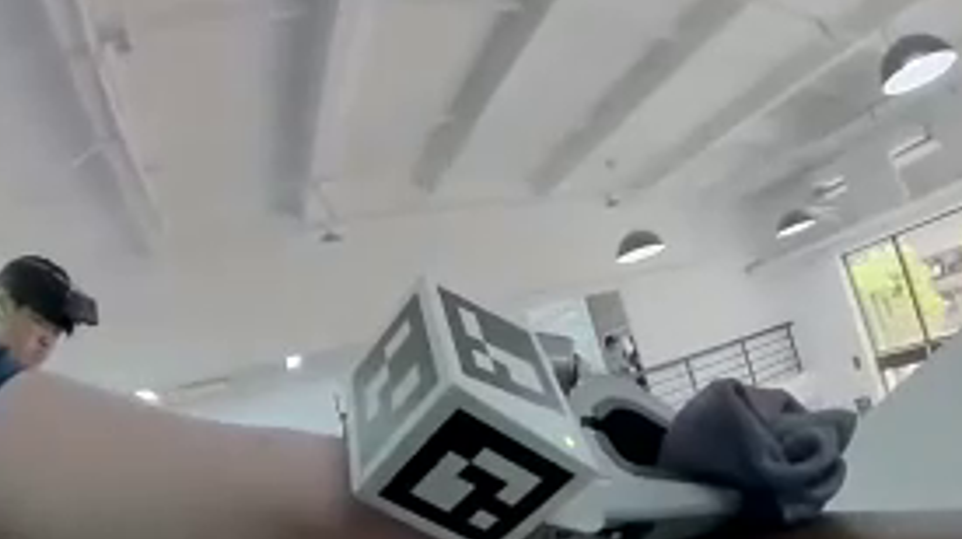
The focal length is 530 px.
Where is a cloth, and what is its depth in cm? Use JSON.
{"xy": [750, 439], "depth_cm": 24.9}
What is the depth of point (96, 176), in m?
3.170
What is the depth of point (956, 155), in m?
4.935
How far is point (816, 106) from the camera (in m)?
5.181
